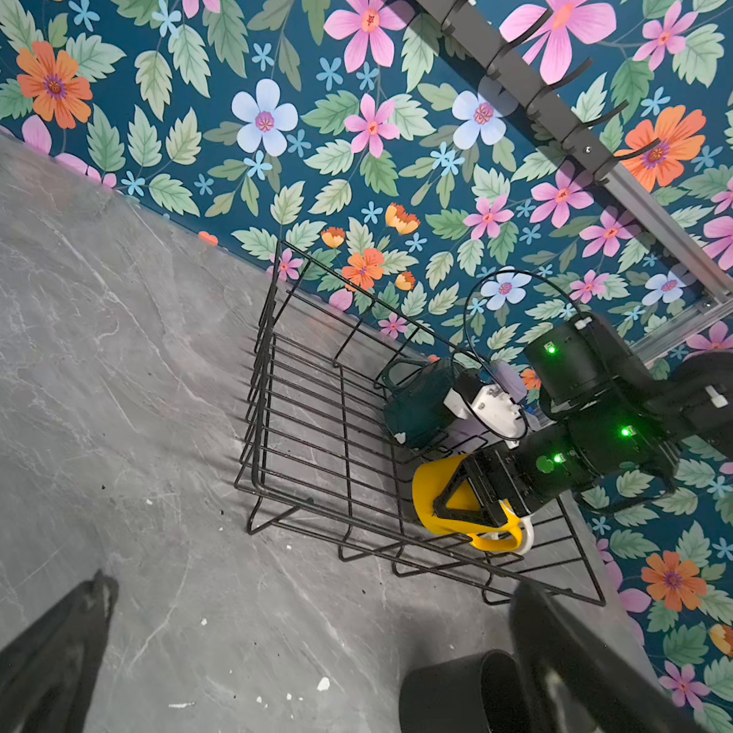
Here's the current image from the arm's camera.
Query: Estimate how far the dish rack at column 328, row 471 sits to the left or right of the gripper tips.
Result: right: 2.6 centimetres
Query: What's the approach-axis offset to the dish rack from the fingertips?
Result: 33.1 centimetres
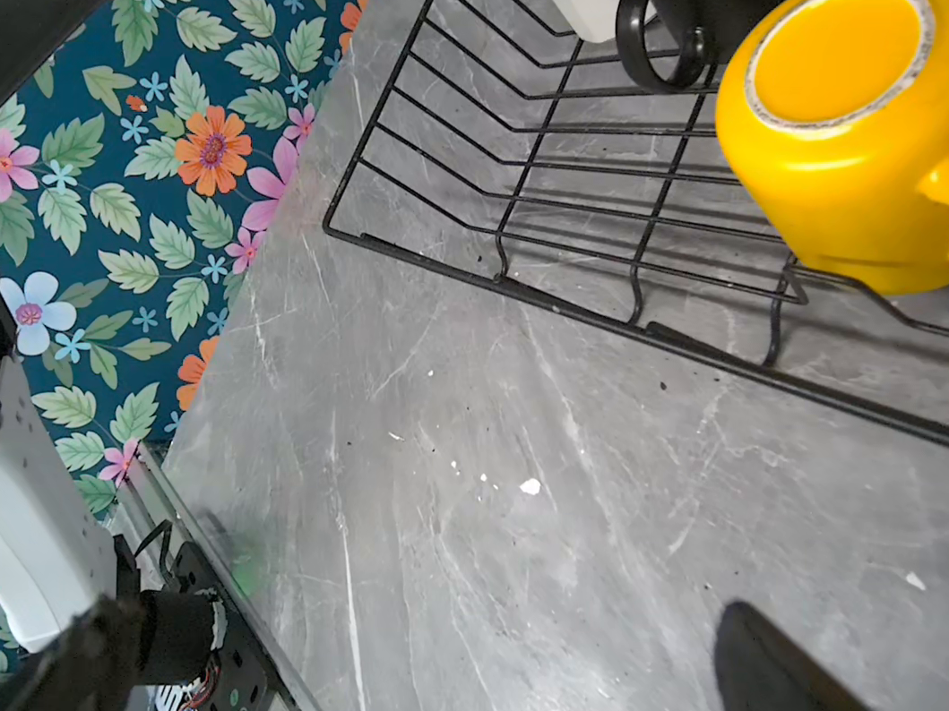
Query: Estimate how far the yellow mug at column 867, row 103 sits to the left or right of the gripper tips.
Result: right: 13.8 centimetres
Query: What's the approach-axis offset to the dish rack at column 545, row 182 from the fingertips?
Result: 35.8 centimetres
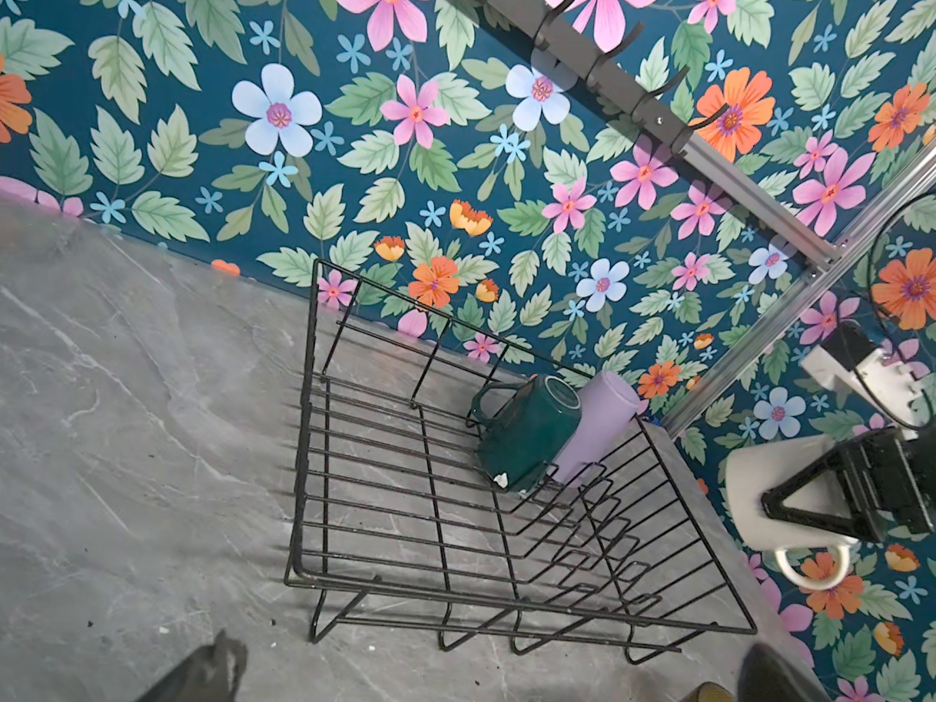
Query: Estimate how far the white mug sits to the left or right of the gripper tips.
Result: right: 23.2 centimetres
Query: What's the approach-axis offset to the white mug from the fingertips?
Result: 28.9 centimetres
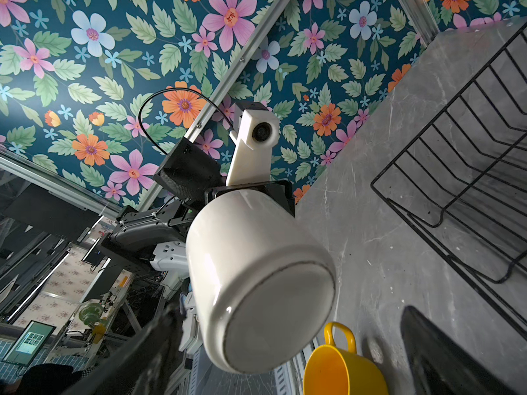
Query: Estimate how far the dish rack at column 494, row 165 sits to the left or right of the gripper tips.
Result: right: 33.5 centimetres
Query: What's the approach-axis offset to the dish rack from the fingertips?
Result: 27.0 centimetres
